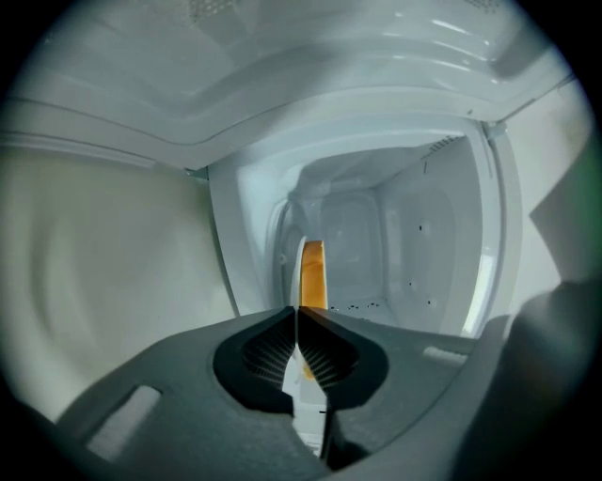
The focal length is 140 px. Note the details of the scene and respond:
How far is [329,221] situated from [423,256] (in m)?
0.216

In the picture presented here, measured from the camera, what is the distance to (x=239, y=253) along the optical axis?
0.117m

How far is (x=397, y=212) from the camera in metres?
0.257

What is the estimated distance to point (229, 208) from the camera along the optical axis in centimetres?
10.9

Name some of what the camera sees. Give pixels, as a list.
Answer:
- orange-yellow food (312,273)

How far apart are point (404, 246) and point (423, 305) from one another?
11.8cm

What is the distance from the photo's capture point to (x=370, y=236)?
1.071 feet

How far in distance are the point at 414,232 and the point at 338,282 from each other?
0.214 metres

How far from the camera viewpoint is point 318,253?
5.67 inches

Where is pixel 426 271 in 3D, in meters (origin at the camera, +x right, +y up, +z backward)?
(0.216, -0.055, -0.192)

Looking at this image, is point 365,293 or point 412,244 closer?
point 412,244

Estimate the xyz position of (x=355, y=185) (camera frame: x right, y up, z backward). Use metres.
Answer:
(0.120, 0.118, -0.289)

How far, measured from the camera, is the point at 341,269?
1.148ft

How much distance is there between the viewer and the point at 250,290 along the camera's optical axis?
0.405ft

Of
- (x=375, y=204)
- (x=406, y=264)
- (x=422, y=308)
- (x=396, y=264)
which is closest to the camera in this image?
(x=422, y=308)

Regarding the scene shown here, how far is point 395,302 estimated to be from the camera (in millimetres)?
271

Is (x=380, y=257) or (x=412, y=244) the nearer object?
(x=412, y=244)

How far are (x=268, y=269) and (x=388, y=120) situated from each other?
16.1 cm
